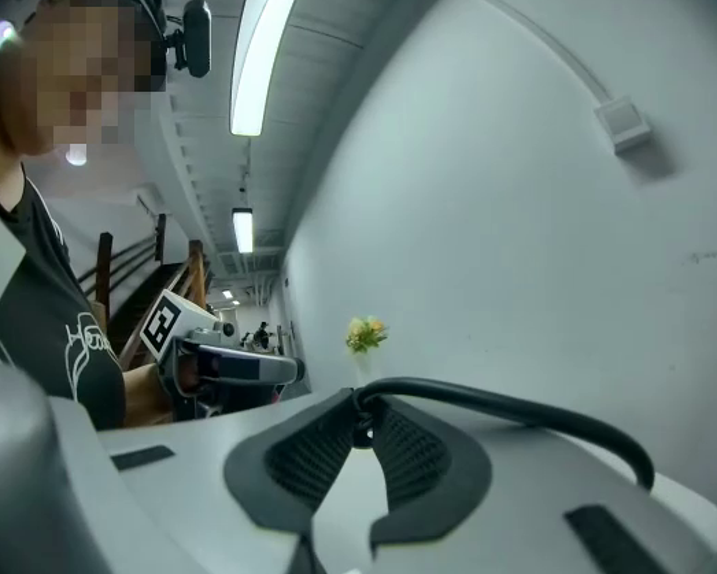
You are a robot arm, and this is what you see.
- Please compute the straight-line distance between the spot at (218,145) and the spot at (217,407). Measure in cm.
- Around 209.2 centimetres.
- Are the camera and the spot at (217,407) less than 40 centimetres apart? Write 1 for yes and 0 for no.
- 1
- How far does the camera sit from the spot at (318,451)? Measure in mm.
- The spot at (318,451) sits about 74 millimetres away.
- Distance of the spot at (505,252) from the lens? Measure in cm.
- 45.6 centimetres, roughly.
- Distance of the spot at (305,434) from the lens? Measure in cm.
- 6.8 centimetres from the camera.
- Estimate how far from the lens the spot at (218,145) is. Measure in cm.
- 138.1 centimetres from the camera.
